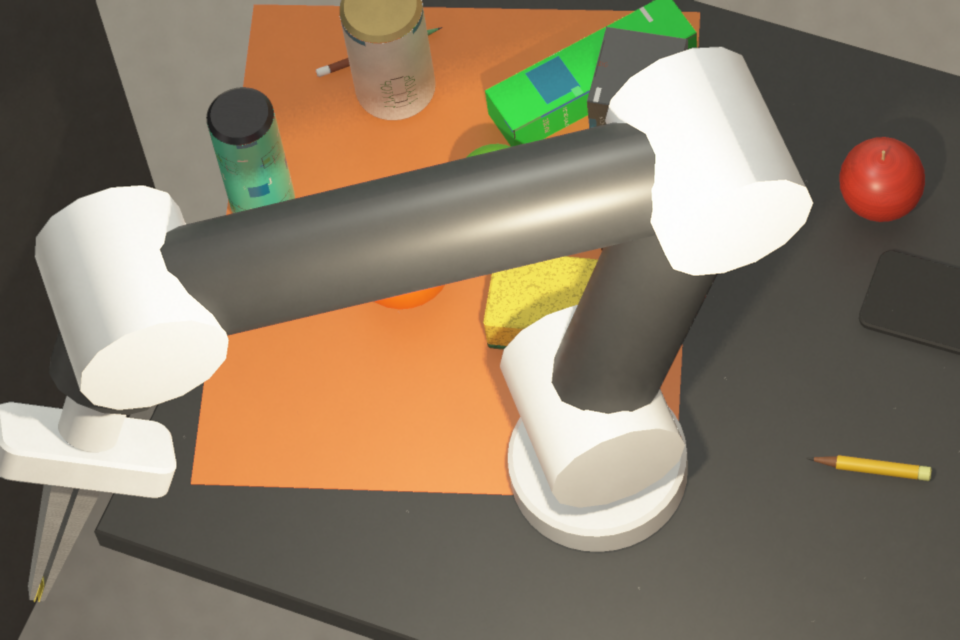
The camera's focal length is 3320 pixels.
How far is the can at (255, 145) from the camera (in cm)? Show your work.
Actual size ≈ 5.1 cm
Endpoints: (216, 155), (280, 139)
Apparent size = √((280 - 216)² + (155 - 139)²) = 66 px
Distance = focal length · actual size / apparent size = 3320 · 5.1 / 66 = 256.5 cm
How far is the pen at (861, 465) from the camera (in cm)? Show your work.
Actual size ≈ 9.4 cm
Endpoints: (806, 458), (930, 474)
Apparent size = √((930 - 806)² + (474 - 458)²) = 125 px
Distance = focal length · actual size / apparent size = 3320 · 9.4 / 125 = 249.7 cm
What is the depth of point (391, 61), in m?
2.632
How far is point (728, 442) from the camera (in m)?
2.547
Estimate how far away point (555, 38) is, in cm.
273.8
